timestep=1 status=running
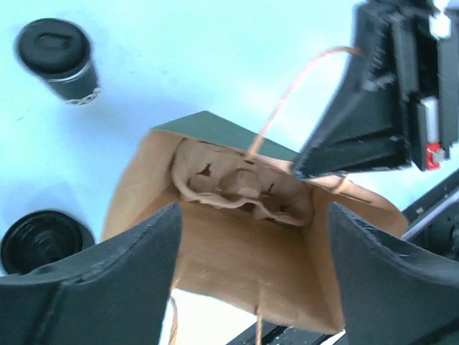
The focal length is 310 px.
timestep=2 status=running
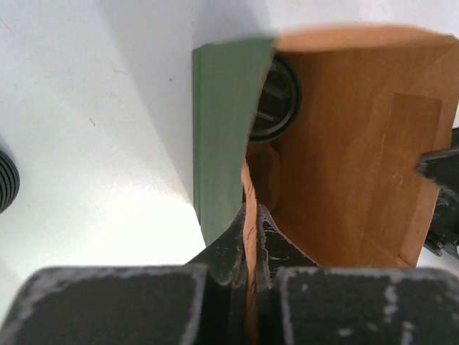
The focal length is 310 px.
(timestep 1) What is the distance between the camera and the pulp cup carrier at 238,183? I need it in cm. Around 43.3 cm.
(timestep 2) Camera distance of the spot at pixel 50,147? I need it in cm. The spot at pixel 50,147 sits about 37.6 cm away.
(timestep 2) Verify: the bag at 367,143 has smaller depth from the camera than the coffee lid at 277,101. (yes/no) Yes.
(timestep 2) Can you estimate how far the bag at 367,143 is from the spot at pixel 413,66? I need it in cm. Just about 6.7 cm.
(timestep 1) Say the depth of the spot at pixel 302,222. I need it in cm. 44.1 cm.
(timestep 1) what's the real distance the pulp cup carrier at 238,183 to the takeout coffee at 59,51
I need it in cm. They're about 29.1 cm apart.
